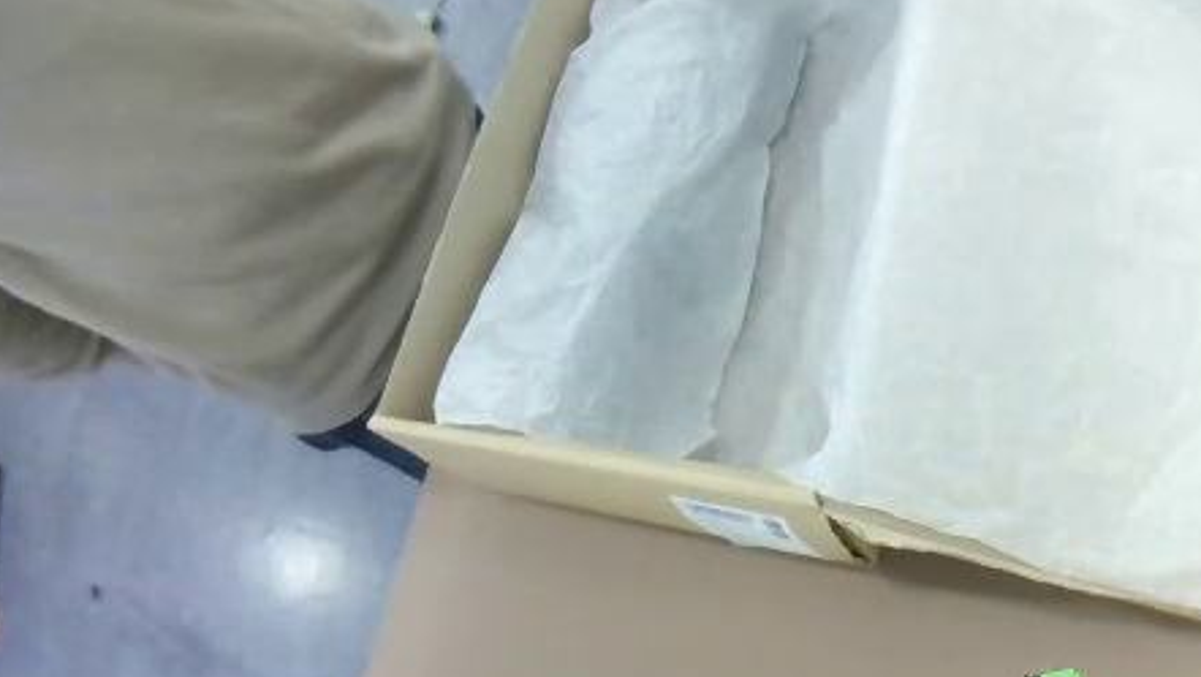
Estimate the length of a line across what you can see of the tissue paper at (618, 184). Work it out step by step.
True size ≈ 12.1 cm
Edges: (539, 162), (762, 224)
Size in pixels = √((762 - 539)² + (224 - 162)²) = 231 px
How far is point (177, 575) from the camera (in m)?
1.941
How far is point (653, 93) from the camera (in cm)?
45.8
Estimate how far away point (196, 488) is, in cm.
199.6
